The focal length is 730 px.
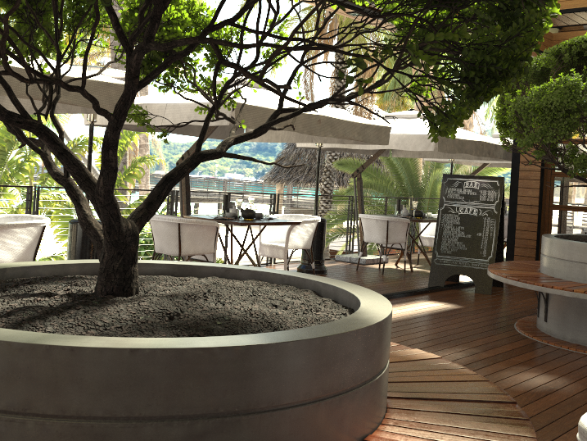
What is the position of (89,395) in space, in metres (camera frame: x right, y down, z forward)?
(-0.46, 0.39, 1.70)

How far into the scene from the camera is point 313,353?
190cm

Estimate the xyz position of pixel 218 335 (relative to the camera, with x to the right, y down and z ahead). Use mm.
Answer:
(-203, 311, 2011)

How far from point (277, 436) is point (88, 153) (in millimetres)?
5635

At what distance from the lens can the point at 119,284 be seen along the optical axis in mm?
2345

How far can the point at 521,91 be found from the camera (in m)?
6.26

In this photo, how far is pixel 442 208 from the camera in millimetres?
8918

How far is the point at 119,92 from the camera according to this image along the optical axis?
18.0ft

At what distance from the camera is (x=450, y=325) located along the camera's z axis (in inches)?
257

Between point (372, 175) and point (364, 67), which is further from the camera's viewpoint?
point (372, 175)

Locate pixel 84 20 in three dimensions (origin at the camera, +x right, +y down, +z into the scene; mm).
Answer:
(-995, -953, 3490)

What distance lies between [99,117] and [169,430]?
6436 mm

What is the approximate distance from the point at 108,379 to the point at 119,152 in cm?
1283

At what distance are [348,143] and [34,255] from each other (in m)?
3.85

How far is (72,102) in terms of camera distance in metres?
5.21

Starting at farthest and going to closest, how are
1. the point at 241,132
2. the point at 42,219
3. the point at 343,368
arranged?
the point at 241,132 > the point at 42,219 > the point at 343,368

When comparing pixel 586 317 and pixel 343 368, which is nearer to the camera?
pixel 343 368

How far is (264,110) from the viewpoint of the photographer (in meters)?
6.60

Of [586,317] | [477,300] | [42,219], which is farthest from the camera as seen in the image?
[477,300]

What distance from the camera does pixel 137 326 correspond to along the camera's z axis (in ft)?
6.67

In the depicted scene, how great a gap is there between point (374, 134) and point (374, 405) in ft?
19.4

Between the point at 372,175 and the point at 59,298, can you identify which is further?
the point at 372,175

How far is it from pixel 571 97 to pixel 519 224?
487cm
